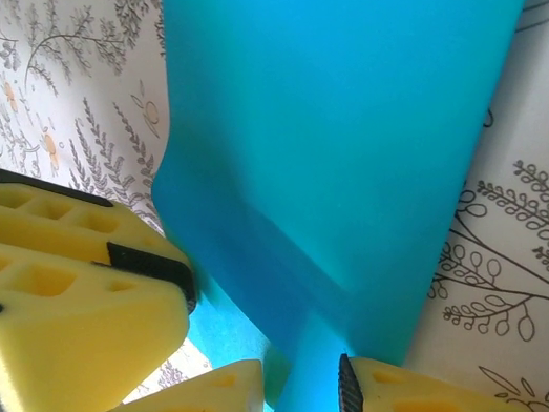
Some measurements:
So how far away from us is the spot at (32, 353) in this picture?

7.4 centimetres

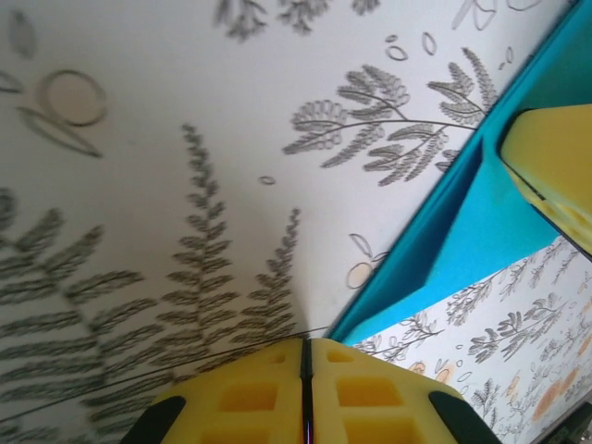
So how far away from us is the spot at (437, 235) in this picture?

10.9 centimetres

